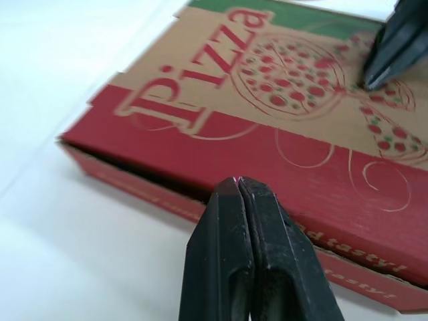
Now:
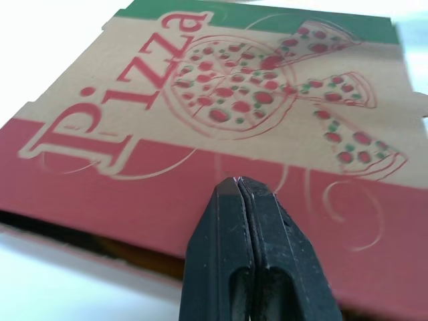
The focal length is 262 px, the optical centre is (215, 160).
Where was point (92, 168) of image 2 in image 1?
[174, 128]
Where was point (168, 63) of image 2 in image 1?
[234, 53]
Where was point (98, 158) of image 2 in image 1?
[179, 122]
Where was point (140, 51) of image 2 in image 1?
[210, 39]
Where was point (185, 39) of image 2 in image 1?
[249, 33]
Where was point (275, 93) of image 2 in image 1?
[327, 89]
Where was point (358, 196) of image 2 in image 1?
[392, 175]
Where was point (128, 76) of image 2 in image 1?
[201, 60]
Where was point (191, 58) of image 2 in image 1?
[255, 51]
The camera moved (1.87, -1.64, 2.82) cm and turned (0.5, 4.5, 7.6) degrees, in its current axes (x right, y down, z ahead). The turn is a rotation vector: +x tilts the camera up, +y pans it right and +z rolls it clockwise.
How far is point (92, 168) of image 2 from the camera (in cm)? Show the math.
Match in image 1: (174, 128)
Lens distortion: small
Corrected for the turn = (174, 128) rotated by (-0.5, -4.5, -7.6) degrees = (149, 137)
Shift in x = 149 - 92 = 57 px
Pixels from centre = 149 - 215 = -66 px
Depth = (focal length × move right - pixels from centre × move ahead) / shift = (262 × 1.87 - (-66) × 2.82) / 57 = (489.94 - (-186.12)) / 57 = 676.06 / 57 = 11.9 cm
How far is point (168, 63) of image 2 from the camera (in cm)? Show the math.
Match in image 1: (234, 53)
Lens distortion: small
Corrected for the turn = (234, 53) rotated by (-0.5, -4.5, -7.6) degrees = (199, 55)
Shift in x = 199 - 168 = 31 px
Pixels from centre = 199 - 215 = -16 px
Depth = (focal length × move right - pixels from centre × move ahead) / shift = (262 × 1.87 - (-16) × 2.82) / 31 = (489.94 - (-45.12)) / 31 = 535.06 / 31 = 17.3 cm
